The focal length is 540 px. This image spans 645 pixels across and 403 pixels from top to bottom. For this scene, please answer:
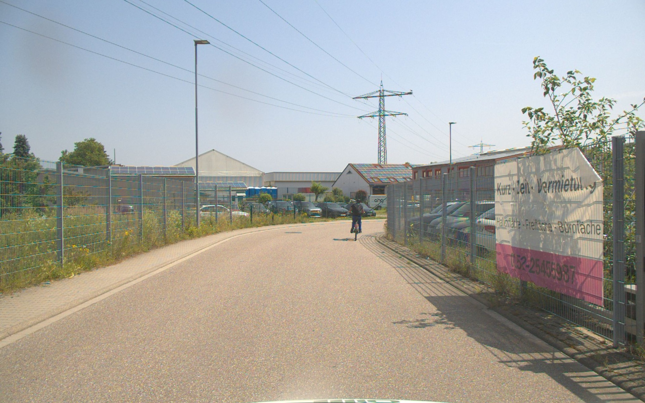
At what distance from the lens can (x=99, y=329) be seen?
6299 mm

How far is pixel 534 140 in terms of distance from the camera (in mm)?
7774

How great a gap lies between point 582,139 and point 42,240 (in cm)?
952

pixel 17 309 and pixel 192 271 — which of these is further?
pixel 192 271

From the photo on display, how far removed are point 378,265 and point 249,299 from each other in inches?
203

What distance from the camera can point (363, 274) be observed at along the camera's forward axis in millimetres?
11245

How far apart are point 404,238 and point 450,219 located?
226 inches

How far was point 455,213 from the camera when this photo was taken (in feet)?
39.7

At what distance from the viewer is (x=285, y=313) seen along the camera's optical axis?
23.9 feet

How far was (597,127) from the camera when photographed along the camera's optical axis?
750 centimetres

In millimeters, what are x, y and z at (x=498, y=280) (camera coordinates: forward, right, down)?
(8796, 2770, 1269)

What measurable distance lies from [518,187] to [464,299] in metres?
1.85

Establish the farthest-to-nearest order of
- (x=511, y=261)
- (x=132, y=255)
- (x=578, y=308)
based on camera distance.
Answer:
(x=132, y=255), (x=511, y=261), (x=578, y=308)

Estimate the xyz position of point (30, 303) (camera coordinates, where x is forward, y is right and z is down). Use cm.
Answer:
(740, -406, 137)

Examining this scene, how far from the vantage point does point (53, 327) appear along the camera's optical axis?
6360mm

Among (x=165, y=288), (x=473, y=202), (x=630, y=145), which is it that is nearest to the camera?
(x=630, y=145)

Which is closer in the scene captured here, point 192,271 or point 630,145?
point 630,145

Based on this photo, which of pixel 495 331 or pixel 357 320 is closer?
pixel 495 331

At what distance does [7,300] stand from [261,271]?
495 centimetres

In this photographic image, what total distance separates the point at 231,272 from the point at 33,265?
11.9 feet

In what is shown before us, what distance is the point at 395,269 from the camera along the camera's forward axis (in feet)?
39.8

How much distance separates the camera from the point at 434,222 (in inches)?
556

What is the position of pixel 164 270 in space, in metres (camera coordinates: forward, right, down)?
(11.52, -3.46, 1.46)
